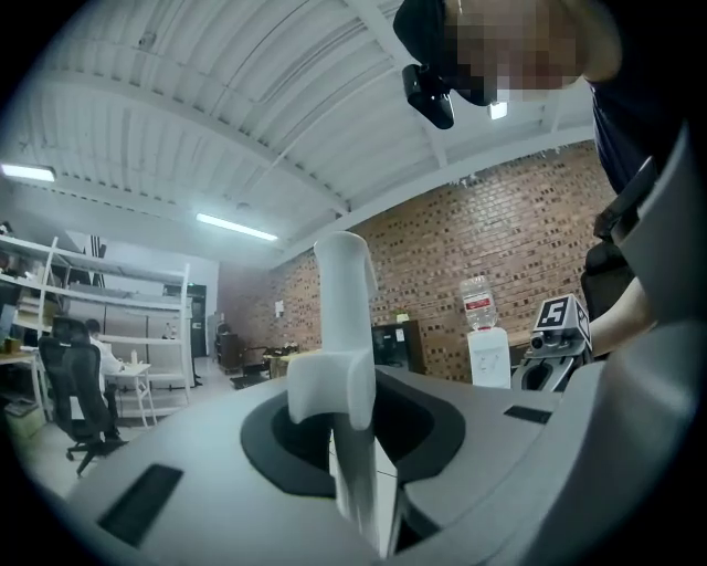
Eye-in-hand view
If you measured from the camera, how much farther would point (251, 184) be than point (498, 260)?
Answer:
I'd say 1.7 feet.
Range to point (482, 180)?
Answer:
About 4.7 feet.
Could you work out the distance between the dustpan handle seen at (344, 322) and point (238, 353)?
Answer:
Straight line: 16.5 feet.
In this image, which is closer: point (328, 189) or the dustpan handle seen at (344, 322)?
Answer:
It's the dustpan handle seen at (344, 322).
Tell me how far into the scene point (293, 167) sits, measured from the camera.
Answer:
About 5.5 feet from the camera.
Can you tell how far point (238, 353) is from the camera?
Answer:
12.2 feet, roughly.
